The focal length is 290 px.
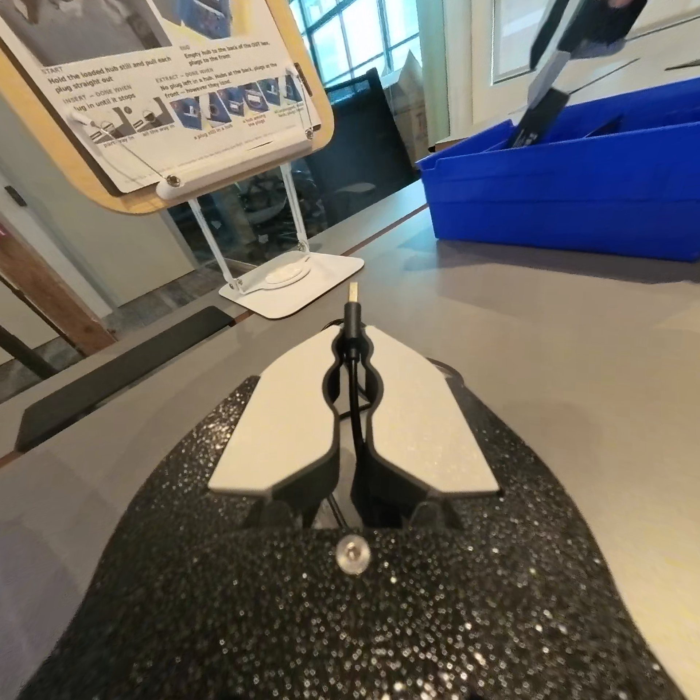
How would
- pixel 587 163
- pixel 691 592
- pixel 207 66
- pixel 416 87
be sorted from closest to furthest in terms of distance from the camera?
pixel 691 592 < pixel 587 163 < pixel 207 66 < pixel 416 87

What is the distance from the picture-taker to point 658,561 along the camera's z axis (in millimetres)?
116

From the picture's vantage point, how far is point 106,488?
225 mm

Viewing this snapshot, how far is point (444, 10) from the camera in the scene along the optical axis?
119.23 inches

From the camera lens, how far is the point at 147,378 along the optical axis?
33.9cm

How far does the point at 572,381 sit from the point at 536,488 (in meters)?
0.16

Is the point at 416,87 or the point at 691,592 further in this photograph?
the point at 416,87

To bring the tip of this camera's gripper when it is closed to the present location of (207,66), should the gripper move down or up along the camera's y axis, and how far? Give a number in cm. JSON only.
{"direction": "up", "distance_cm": 31.1}

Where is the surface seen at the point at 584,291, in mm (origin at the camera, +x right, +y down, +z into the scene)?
(203, -50, 253)

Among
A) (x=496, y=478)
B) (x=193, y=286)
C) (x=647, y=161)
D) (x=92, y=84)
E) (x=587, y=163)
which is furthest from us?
(x=193, y=286)

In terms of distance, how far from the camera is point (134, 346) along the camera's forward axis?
1.385 ft

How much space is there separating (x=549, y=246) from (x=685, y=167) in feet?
0.37

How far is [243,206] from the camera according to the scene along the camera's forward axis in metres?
3.26

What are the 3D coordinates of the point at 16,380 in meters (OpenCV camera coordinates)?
(-2.648, 0.245, 2.332)

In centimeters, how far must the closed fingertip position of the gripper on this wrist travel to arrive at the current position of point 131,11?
41.9

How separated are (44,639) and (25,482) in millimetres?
163

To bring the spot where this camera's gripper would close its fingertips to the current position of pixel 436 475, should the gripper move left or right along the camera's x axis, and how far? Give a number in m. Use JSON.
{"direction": "right", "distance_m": 0.019}

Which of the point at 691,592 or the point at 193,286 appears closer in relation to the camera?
the point at 691,592

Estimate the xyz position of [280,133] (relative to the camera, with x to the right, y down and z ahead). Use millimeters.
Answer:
(-91, -282, 382)

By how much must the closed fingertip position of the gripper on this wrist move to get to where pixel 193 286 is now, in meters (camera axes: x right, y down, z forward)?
(-1.602, -0.639, 2.866)

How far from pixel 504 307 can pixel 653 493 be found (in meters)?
0.17

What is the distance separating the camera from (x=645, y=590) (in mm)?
111

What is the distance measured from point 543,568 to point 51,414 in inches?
18.47

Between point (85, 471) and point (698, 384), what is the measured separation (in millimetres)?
434

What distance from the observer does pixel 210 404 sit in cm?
27.1

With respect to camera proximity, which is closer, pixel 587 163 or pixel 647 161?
pixel 647 161

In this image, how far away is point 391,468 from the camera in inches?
2.68
